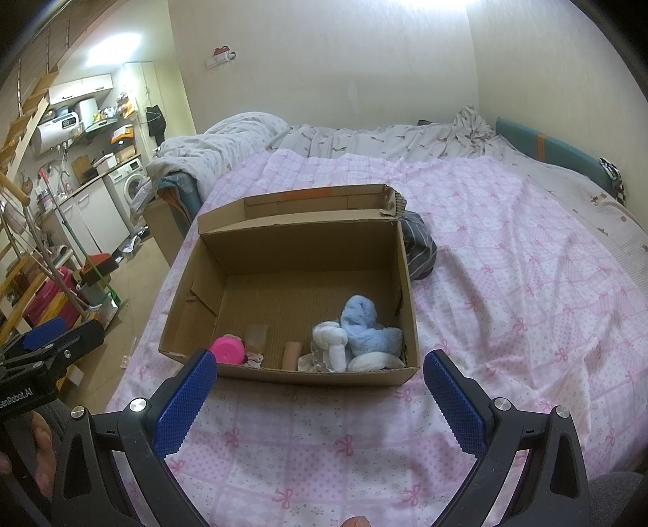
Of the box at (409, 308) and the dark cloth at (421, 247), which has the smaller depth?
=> The box
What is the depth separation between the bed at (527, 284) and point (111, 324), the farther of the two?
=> 33.7in
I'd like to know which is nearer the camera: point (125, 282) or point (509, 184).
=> Point (509, 184)
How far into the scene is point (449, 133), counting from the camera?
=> 44.6in
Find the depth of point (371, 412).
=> 9.4in
